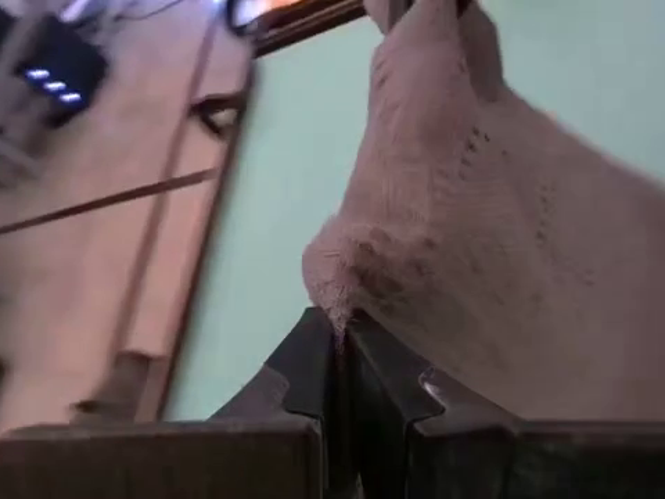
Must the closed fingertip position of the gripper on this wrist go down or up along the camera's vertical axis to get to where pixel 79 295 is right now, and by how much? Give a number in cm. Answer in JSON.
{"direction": "down", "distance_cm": 21.6}

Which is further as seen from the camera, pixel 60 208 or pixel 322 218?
pixel 60 208

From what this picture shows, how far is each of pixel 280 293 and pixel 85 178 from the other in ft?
8.872

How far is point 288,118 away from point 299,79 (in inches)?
2.77

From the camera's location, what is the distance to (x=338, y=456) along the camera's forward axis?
85 mm

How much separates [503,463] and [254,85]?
71.5cm

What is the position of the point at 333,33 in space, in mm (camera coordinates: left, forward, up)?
(0, 646, 309)

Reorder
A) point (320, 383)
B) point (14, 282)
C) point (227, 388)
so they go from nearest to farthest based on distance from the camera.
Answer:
point (320, 383), point (227, 388), point (14, 282)

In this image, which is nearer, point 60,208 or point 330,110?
point 330,110

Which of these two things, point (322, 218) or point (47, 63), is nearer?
point (322, 218)

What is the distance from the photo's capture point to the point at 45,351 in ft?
6.903

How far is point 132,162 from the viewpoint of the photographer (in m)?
2.503

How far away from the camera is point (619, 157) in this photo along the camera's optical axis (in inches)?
15.31

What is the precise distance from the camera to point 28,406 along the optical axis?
1.980m

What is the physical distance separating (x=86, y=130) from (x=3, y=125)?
0.533 m

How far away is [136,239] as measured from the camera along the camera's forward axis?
85.08 inches

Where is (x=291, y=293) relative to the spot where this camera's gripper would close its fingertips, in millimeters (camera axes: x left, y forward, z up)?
(46, 377, -28)

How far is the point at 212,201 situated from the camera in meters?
0.610

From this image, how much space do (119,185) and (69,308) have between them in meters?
0.741

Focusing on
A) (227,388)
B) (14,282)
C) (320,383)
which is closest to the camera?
(320,383)

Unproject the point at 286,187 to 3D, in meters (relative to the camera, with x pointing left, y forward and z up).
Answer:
(0.059, 0.561, 0.077)

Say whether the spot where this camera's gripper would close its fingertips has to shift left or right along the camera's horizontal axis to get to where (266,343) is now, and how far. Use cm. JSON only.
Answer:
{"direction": "left", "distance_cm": 7.1}

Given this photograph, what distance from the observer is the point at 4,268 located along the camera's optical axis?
8.716ft

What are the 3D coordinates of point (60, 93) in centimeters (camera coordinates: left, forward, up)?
(188.9, 295.0, 108.3)

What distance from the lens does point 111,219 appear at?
2.345 metres

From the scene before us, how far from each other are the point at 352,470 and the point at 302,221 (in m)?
0.445

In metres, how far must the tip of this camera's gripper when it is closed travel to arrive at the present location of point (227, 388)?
0.392
